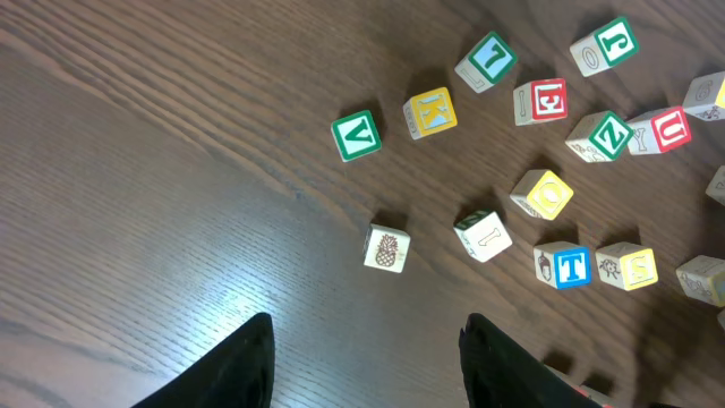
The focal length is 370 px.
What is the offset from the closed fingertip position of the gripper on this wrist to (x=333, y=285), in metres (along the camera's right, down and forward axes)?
(-0.026, 0.034, 0.216)

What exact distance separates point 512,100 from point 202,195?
10.63 inches

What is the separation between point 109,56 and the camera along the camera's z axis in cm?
28.2

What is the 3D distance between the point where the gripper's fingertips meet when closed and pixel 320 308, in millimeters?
226

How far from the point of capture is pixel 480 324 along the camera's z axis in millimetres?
85

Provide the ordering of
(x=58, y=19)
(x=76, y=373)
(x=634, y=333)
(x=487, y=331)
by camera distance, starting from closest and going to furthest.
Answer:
(x=487, y=331), (x=58, y=19), (x=76, y=373), (x=634, y=333)

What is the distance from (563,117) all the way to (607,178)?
69mm

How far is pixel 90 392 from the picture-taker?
0.984 feet

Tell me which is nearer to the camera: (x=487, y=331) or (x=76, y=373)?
(x=487, y=331)

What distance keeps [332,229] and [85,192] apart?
19.7cm

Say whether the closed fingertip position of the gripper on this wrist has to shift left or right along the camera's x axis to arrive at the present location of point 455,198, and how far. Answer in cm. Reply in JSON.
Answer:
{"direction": "right", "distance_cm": 7.9}

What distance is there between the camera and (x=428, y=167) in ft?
1.018

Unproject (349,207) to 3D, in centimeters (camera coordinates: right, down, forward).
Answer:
(-1.3, 0.3, 30.7)

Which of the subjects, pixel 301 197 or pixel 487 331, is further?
pixel 301 197

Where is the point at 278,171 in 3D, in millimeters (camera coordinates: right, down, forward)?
(-71, -27, 300)

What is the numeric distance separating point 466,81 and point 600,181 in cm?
15.2

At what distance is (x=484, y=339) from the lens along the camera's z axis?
0.079 m

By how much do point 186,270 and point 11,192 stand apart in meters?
0.144

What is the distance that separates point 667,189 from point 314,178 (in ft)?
1.046

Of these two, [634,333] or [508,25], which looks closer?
[508,25]

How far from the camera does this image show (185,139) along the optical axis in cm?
29.1

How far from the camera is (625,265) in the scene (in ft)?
0.987

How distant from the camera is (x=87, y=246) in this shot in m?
0.291

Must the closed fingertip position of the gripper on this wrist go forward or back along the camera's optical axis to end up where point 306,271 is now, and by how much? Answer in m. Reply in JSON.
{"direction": "forward", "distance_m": 0.213}

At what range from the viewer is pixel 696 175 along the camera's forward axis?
1.092 ft

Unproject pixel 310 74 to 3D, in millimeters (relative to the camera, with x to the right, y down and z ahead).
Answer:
(-44, -105, 296)

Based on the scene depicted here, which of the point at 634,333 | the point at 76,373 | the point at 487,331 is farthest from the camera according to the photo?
the point at 634,333
